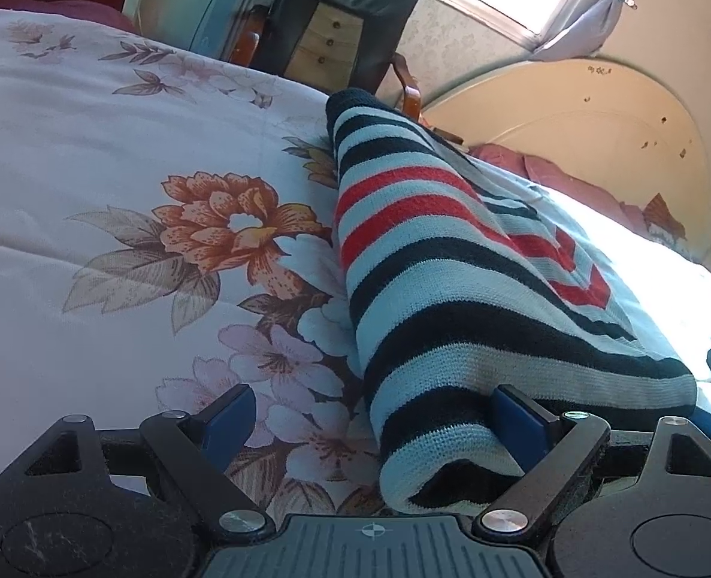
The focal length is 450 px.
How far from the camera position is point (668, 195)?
194.8 centimetres

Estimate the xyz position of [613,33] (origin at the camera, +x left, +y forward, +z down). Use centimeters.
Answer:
(-102.1, 137.3, -102.8)

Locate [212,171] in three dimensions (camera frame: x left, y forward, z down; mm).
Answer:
(88, 261, -72)

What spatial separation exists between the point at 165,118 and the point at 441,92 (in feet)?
5.153

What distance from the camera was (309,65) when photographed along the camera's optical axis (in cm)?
133.5

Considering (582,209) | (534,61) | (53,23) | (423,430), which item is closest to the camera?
(423,430)

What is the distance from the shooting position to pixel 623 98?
1575 millimetres

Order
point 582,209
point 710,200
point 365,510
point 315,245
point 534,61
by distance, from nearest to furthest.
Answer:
point 365,510 < point 315,245 < point 582,209 < point 534,61 < point 710,200

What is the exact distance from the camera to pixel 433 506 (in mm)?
124

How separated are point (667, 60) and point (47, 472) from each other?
7.301 feet

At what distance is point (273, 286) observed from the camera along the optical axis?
0.711 ft

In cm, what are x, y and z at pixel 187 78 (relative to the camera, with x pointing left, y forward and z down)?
(13.7, 31.9, -16.9)

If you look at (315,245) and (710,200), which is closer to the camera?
(315,245)

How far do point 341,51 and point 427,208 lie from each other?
1.345 metres

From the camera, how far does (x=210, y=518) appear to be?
63 mm

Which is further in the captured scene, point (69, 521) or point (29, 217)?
point (29, 217)

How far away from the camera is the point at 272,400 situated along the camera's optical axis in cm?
17.1

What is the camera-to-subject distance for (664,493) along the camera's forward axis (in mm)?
59

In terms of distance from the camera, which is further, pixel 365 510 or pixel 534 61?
pixel 534 61

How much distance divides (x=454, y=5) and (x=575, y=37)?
0.484m

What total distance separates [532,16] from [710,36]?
924 mm

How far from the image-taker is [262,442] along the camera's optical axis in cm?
15.6

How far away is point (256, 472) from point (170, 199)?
15.3cm
